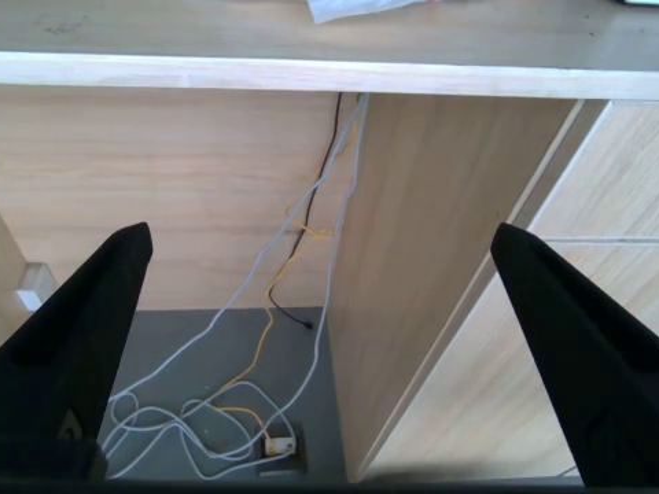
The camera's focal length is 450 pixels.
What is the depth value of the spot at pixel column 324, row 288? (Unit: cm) The depth is 117.5 cm.
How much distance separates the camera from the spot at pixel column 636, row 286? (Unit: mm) The spot at pixel column 636, row 286 sits about 541 mm away.
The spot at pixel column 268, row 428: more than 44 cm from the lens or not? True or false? true
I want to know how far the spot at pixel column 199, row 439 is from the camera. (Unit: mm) I'd estimate 987 mm.
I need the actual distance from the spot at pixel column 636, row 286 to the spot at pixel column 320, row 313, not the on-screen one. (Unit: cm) They're about 78.1 cm apart.
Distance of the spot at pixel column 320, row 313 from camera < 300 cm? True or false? true
